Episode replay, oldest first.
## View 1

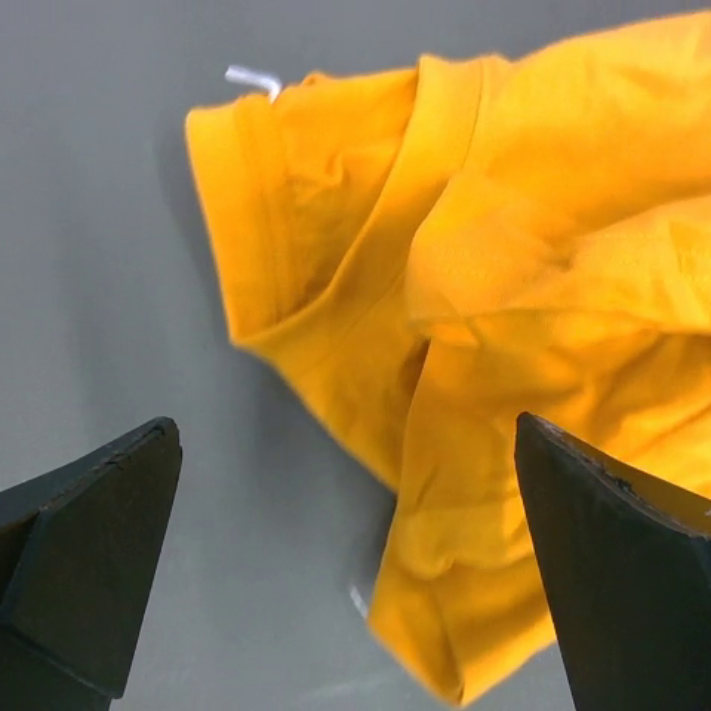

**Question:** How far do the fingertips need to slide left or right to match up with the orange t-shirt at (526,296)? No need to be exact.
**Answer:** Right by 51 mm

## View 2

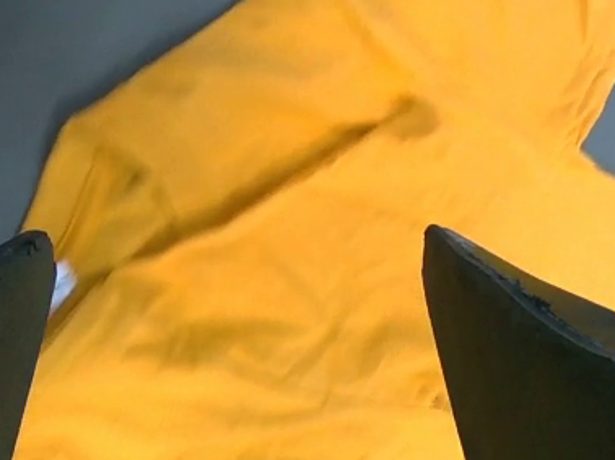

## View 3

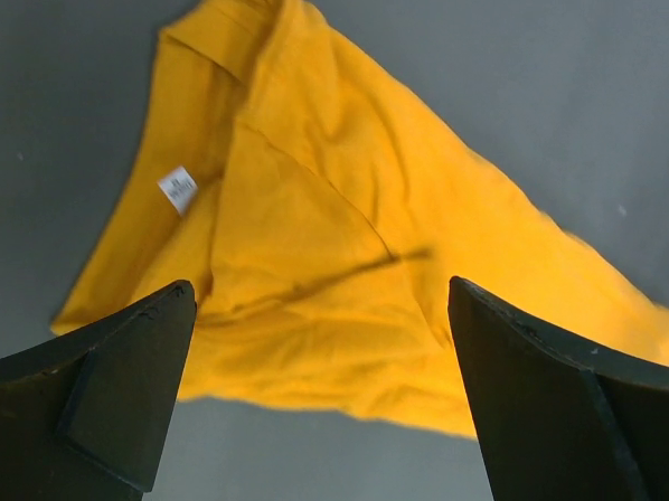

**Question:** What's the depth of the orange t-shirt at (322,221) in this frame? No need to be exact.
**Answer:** Approximately 221 mm

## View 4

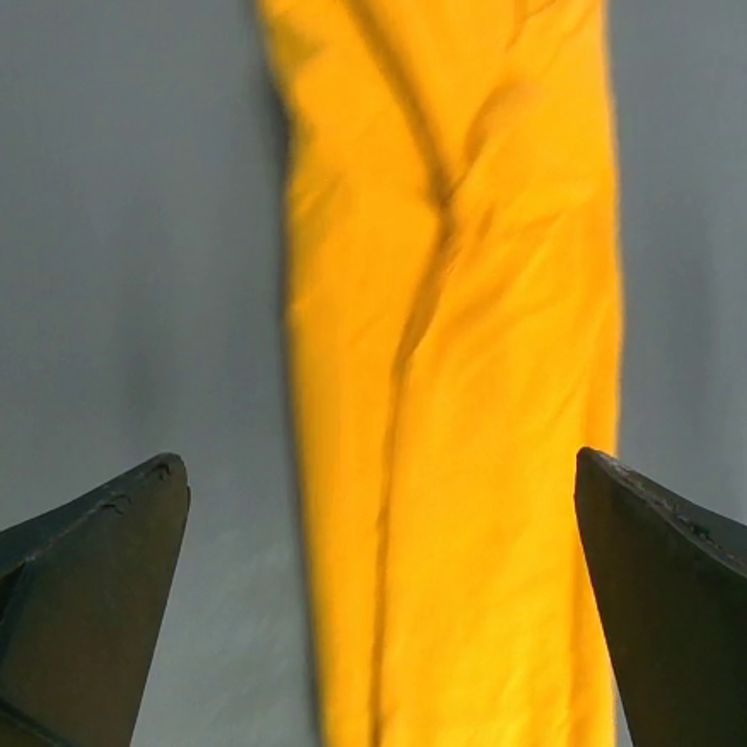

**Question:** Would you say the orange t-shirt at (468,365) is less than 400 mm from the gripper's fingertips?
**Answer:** Yes

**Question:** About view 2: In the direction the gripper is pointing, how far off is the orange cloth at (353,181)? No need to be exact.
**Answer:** Approximately 114 mm

